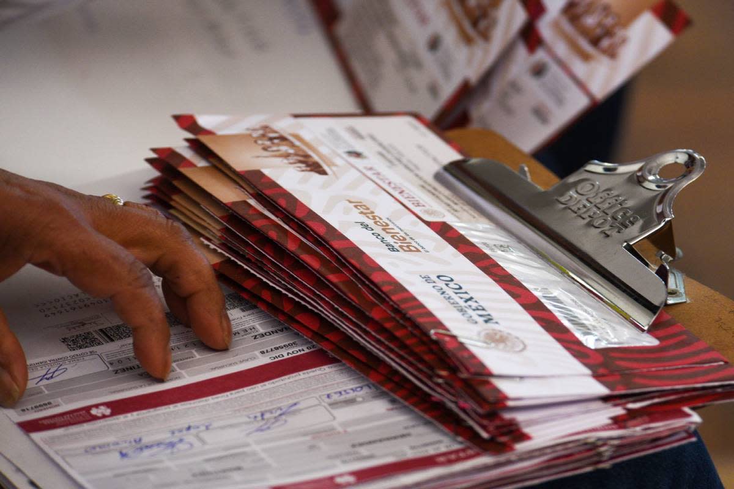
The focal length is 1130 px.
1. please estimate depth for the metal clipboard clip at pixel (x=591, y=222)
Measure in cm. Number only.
56.1
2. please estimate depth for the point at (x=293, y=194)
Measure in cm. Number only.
55.4
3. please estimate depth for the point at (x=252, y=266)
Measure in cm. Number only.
54.2
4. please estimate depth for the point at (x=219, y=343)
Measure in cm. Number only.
51.1
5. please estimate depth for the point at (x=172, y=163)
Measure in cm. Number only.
59.6
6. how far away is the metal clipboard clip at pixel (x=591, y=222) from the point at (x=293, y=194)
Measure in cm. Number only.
14.9
